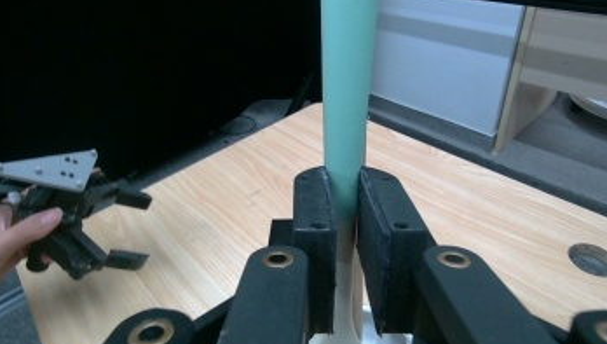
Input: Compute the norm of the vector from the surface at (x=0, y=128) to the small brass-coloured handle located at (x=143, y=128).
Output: small brass-coloured handle not found
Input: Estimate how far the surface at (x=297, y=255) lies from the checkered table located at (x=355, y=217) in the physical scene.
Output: no checkered table in view
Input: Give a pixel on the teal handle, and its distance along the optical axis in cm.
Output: (x=347, y=70), 8.1 cm
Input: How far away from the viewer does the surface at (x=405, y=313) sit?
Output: 8.1 cm
